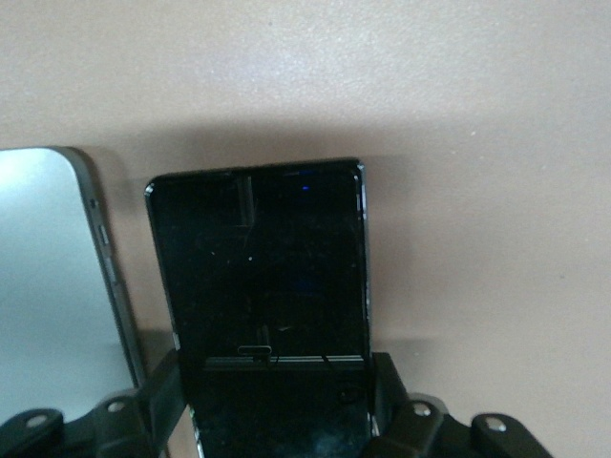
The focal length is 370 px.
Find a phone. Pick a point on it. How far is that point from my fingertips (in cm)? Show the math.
Where the fingertips would meet: pixel (283, 364), depth ~ 16.4 cm
Phone: pixel (262, 245), depth ~ 12.5 cm
Forward = object depth - fingertip depth = 12.5 - 16.4 = -3.9 cm
Right of the fingertips ~ -0.5 cm
Down from the fingertips ~ -5.5 cm
Distance = sqrt(forward**2 + right**2 + down**2) = sqrt((-3.9)**2 + (-0.5)**2 + (-5.5)**2) = 6.8 cm
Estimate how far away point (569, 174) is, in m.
0.13
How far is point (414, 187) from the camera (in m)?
0.13
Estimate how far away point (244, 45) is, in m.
0.12
